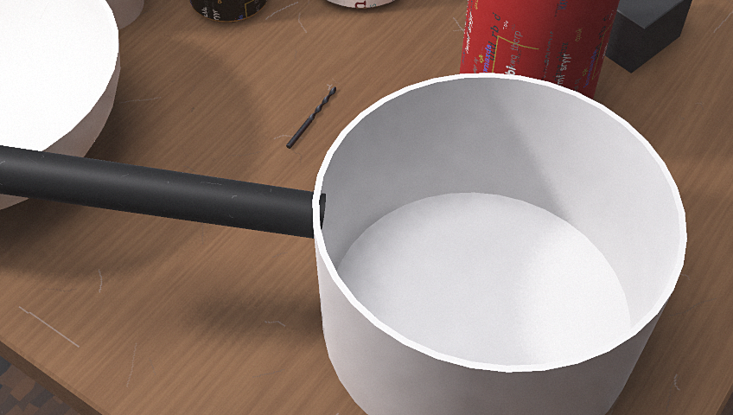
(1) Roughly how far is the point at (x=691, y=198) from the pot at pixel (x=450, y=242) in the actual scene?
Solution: 14.5 cm
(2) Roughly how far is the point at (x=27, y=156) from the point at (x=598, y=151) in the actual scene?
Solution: 27.8 cm
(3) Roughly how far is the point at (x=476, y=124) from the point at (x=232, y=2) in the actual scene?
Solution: 20.4 cm
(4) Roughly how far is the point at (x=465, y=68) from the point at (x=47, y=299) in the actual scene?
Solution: 26.4 cm
